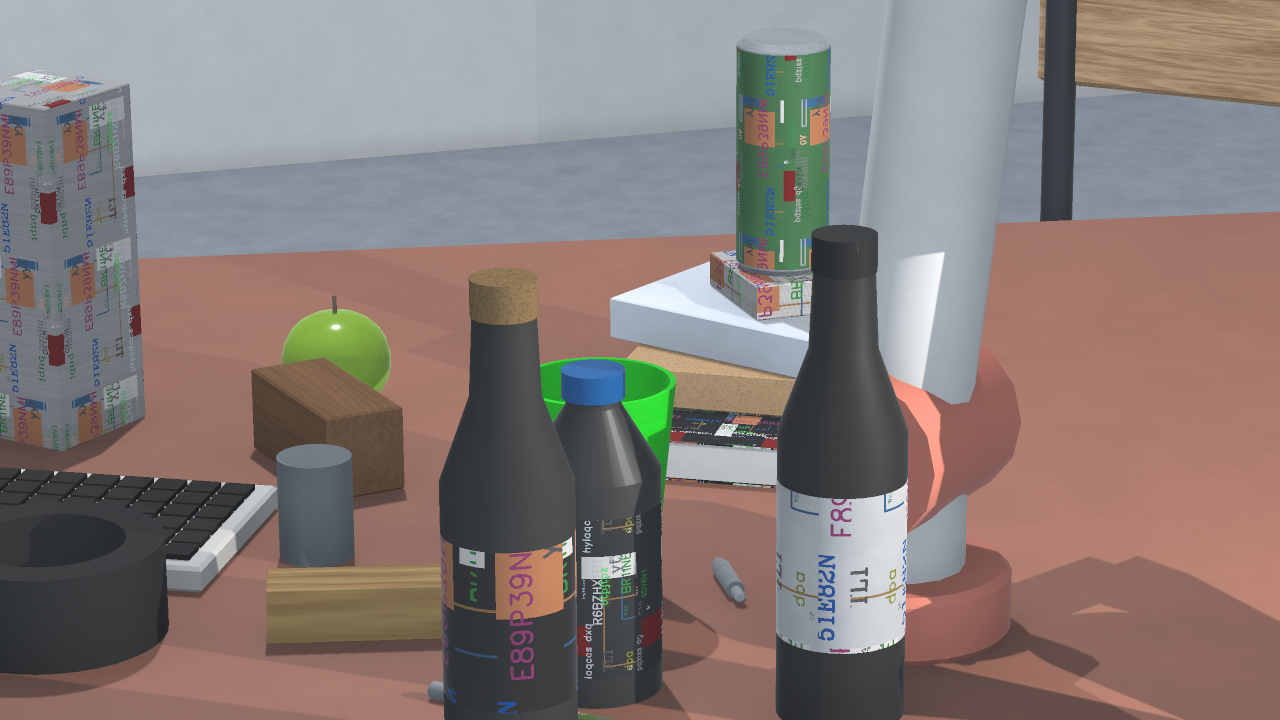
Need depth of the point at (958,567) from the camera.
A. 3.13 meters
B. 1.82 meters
B. 1.82 meters

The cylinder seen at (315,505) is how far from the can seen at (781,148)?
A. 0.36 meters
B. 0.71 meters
A. 0.36 meters

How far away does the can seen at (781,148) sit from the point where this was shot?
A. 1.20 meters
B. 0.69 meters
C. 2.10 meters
C. 2.10 meters

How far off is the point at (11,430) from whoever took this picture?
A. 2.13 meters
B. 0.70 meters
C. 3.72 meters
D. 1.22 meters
A. 2.13 meters

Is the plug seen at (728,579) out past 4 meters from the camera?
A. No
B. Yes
A. No

